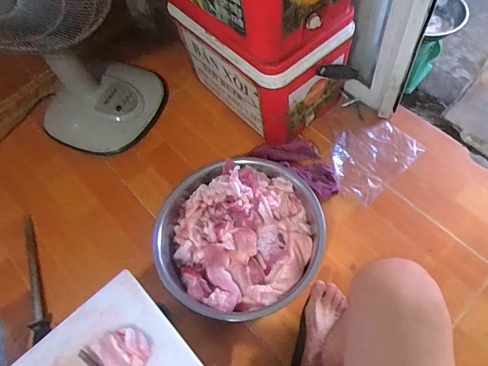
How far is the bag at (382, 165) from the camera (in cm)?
100.6
